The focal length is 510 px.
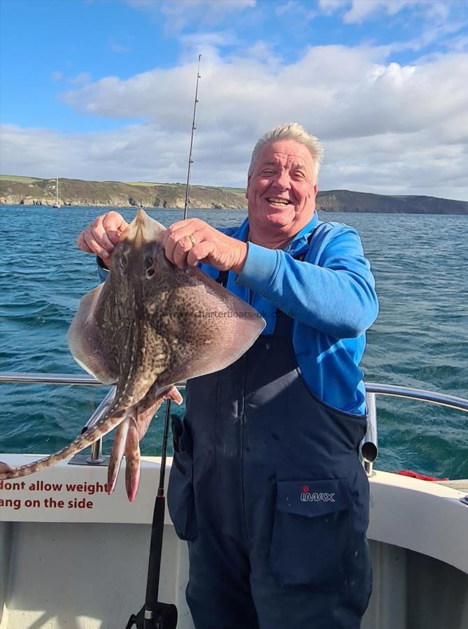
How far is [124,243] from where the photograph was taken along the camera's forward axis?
2.08m

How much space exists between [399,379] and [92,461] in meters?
8.29

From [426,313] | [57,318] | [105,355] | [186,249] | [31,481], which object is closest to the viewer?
[186,249]

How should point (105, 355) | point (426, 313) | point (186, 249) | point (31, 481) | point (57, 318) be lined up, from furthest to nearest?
point (426, 313), point (57, 318), point (31, 481), point (105, 355), point (186, 249)

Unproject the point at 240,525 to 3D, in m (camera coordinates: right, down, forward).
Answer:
(0.03, 0.96, 2.33)

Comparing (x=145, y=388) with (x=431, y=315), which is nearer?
(x=145, y=388)

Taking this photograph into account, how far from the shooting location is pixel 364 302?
2.09m

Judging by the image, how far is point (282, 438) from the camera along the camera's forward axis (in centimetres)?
222

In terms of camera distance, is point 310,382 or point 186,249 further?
point 310,382

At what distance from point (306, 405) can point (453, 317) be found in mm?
14810

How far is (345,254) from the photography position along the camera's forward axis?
2.28 m

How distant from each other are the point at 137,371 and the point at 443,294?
18691mm

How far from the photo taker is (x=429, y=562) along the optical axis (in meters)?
3.22

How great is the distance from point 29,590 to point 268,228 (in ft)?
9.62

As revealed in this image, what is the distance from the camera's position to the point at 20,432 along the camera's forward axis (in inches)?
302

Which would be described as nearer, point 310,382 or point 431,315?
point 310,382

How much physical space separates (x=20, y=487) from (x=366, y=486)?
2189 mm

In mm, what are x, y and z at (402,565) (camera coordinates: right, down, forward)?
(1064, 1587, 3234)

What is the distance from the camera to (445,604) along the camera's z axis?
3.18 m

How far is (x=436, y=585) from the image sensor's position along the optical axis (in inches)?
126

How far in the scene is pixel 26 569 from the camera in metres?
3.49

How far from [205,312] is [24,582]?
2.71 metres

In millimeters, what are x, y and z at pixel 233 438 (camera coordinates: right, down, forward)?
(-3, 556, 2293)
